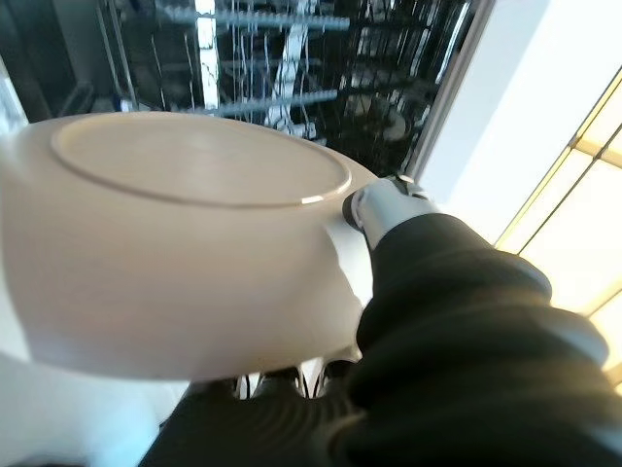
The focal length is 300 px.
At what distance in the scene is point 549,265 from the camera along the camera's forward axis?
31.90 inches

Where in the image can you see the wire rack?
(282, 69)
